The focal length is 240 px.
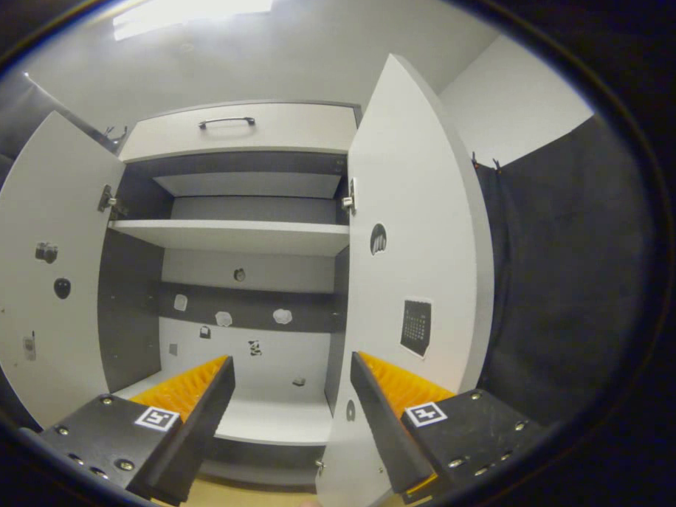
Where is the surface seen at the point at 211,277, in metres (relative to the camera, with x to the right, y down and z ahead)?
(-0.351, 0.075, 0.588)

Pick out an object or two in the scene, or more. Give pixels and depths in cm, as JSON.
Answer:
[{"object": "dark handle", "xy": [226, 122], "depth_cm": 37.3}]

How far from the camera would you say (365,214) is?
29.7 centimetres

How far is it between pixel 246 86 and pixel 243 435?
192.2 cm

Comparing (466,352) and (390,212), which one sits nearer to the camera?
(466,352)

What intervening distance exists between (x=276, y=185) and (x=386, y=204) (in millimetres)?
409

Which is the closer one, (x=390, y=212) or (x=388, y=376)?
(x=388, y=376)

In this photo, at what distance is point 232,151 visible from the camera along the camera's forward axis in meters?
0.369

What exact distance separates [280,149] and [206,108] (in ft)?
0.814

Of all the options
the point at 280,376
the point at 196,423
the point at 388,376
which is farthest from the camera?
the point at 280,376

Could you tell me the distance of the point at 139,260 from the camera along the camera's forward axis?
423 millimetres

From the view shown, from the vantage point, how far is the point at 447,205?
0.135 m

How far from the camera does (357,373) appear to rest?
132 mm

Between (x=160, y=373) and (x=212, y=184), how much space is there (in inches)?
25.14

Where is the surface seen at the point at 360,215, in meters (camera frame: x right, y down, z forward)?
(0.032, -0.058, 0.320)

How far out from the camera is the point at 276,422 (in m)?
0.370

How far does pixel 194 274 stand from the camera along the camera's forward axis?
22.72 inches

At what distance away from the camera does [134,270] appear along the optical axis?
0.404 m
